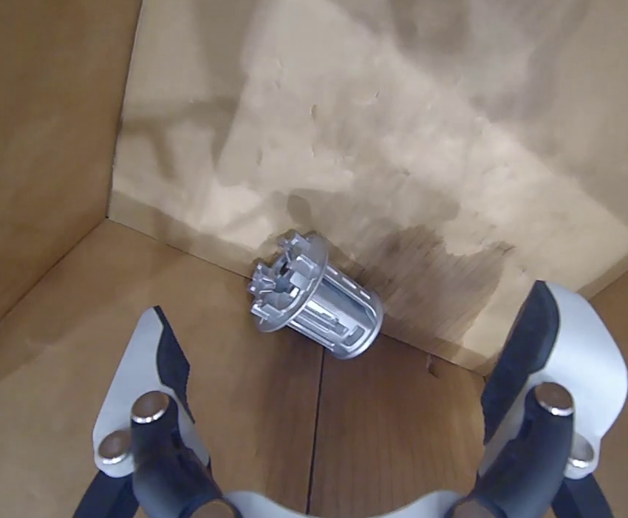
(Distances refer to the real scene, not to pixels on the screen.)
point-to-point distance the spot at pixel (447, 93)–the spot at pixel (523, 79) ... 3.4 centimeters
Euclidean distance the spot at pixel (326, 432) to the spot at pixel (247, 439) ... 4.1 centimeters
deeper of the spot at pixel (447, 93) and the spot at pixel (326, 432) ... the spot at pixel (326, 432)
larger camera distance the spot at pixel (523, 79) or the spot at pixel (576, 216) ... the spot at pixel (576, 216)
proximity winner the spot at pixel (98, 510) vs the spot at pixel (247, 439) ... the spot at pixel (98, 510)
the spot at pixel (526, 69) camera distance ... 14.4 centimeters
